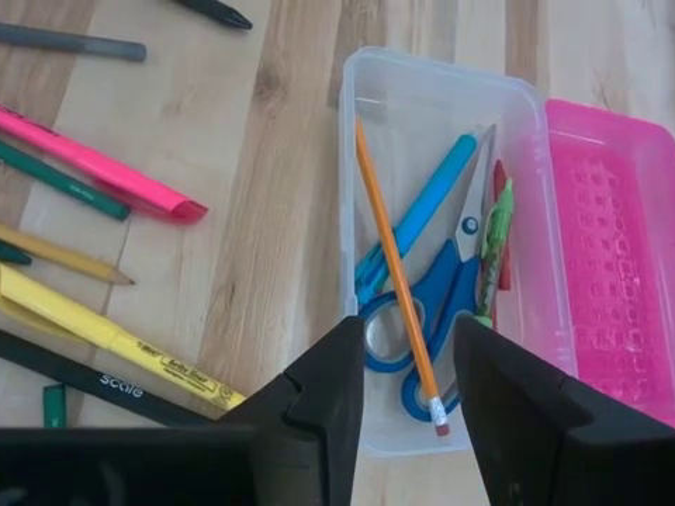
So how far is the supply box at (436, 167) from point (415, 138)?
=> About 0.9 in
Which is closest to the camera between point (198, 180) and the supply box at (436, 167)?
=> Point (198, 180)
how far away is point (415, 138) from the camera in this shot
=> About 11.4 in
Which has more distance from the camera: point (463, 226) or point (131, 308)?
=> Point (463, 226)
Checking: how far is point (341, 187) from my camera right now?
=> About 9.6 in
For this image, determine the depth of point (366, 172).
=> About 9.9 in
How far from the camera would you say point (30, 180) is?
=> About 8.6 in
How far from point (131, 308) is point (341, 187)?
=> About 4.7 in
